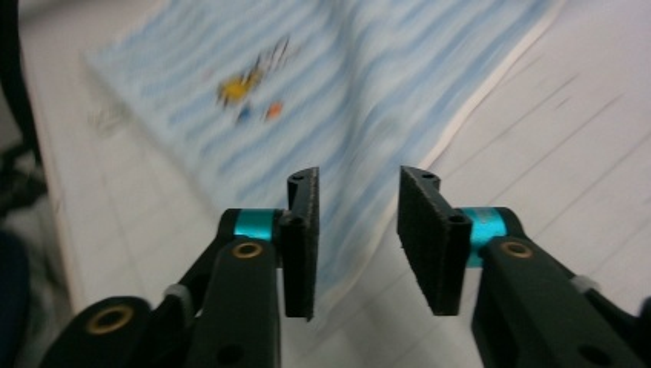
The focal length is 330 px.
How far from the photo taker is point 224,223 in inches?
3.17

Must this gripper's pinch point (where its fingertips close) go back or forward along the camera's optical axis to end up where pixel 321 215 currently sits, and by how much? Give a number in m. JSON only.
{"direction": "forward", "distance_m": 0.031}

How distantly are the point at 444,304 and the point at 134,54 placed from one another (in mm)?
271

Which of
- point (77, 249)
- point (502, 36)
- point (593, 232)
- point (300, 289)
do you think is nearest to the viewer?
point (300, 289)

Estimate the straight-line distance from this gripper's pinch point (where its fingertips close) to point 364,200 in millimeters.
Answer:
32

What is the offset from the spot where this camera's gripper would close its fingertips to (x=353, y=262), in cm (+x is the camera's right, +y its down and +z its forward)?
(0.2, 2.4, 1.7)

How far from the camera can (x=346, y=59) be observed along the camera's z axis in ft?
0.64

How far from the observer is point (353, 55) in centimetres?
19.4

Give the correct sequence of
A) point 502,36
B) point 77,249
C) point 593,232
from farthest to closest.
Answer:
point 502,36 → point 77,249 → point 593,232

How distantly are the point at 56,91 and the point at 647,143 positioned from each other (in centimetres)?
34.5

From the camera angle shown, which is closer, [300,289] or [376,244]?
[300,289]

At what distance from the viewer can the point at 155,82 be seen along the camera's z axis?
22.2 cm

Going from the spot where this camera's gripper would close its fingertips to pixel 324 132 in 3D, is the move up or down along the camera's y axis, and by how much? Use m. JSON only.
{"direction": "up", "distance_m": 0.032}

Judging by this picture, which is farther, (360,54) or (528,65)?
(360,54)

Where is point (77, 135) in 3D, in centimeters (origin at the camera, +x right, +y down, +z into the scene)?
(-15.4, -3.0, 20.6)

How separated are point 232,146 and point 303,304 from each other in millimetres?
118

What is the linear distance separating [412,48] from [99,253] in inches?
7.58

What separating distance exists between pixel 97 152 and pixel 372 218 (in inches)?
6.53

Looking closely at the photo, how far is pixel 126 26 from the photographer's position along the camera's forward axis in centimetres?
27.4

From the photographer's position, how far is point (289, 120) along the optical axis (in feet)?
0.58

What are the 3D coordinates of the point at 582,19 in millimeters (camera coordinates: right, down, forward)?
(141, -90, 181)

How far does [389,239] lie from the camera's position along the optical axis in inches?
5.22

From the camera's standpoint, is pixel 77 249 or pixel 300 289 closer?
pixel 300 289

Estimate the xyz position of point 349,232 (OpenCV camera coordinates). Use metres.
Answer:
(0.010, 0.020, 0.137)

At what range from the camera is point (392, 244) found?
0.431 ft

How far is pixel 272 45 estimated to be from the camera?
0.22 meters

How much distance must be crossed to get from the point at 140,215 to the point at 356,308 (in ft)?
0.37
